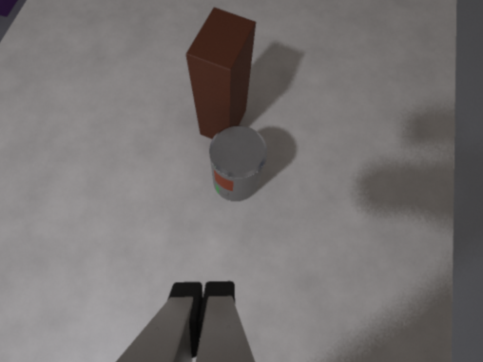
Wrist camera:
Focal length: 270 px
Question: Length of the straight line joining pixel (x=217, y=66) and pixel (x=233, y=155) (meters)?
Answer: Roughly 0.100 m.

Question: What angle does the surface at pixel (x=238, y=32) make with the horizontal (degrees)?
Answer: Roughly 0°.

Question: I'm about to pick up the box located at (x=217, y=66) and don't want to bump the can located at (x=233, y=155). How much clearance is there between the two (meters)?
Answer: Roughly 0.027 m.

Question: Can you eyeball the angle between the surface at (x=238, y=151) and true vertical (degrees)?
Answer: Roughly 90°.

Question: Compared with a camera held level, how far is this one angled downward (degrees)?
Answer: Roughly 69°.

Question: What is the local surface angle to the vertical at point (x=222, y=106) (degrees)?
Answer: Roughly 0°.

